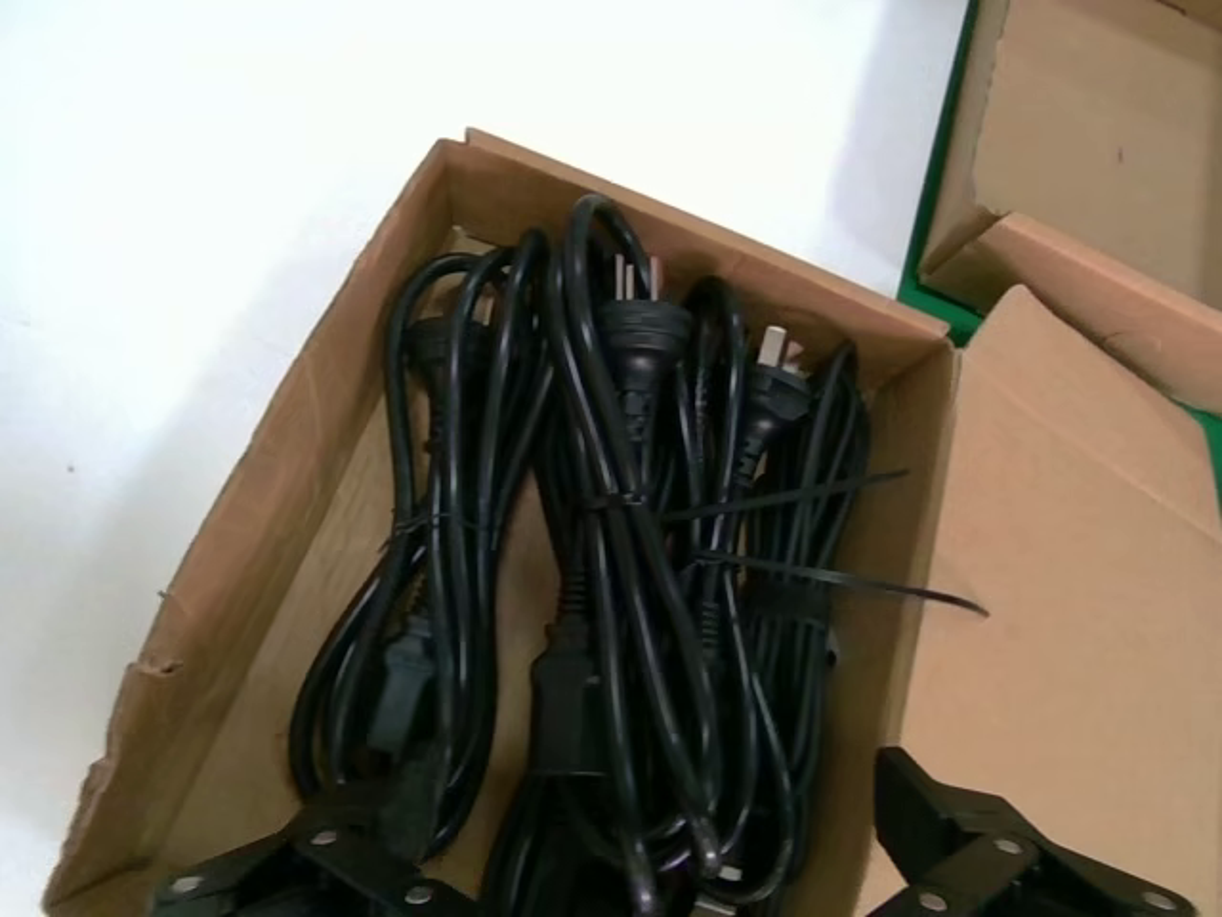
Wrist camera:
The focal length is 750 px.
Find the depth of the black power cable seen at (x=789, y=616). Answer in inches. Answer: 9.4 in
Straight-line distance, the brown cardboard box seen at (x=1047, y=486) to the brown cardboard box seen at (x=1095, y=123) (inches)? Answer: 8.8 in
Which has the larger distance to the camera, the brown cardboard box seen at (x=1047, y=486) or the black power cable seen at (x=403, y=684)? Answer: The brown cardboard box
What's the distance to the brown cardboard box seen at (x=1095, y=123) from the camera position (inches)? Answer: 14.7 in
